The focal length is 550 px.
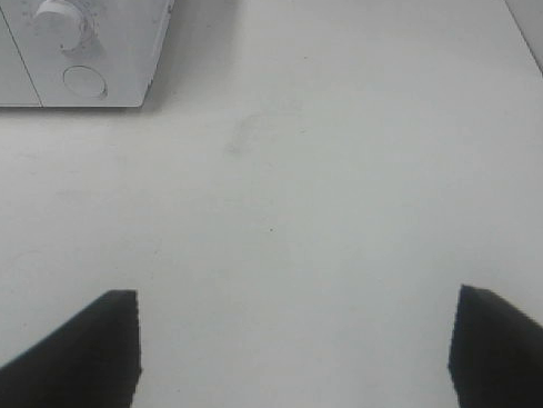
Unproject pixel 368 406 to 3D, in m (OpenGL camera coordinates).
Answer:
(0.062, -0.128, -0.357)

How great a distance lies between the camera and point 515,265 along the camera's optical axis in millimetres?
422

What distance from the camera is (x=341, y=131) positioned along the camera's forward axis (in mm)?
521

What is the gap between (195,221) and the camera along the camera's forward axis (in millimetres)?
455

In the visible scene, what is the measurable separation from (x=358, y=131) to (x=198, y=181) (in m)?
0.16

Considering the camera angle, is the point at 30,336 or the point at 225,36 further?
the point at 225,36

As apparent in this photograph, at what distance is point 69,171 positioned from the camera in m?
0.49

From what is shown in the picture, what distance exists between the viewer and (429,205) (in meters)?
0.46

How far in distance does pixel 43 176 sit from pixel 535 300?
0.41 m

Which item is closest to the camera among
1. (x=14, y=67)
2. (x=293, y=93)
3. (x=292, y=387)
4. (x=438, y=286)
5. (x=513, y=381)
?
(x=513, y=381)

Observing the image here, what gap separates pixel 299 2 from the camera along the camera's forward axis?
663 mm

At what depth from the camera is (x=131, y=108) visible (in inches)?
21.42

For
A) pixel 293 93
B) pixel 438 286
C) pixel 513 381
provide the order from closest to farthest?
pixel 513 381 < pixel 438 286 < pixel 293 93

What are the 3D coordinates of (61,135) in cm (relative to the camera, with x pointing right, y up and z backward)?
(-19.4, 6.4, -52.3)

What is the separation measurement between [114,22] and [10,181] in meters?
0.16

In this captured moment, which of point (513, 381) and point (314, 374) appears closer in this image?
point (513, 381)

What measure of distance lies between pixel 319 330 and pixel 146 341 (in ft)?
0.39

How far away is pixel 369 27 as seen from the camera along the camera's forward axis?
63.1cm

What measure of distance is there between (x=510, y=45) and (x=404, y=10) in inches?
5.05

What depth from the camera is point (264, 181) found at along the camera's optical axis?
481mm

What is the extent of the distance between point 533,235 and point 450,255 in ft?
0.24

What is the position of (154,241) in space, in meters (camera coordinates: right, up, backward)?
(-0.092, -0.030, -0.443)

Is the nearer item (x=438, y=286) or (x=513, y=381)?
(x=513, y=381)
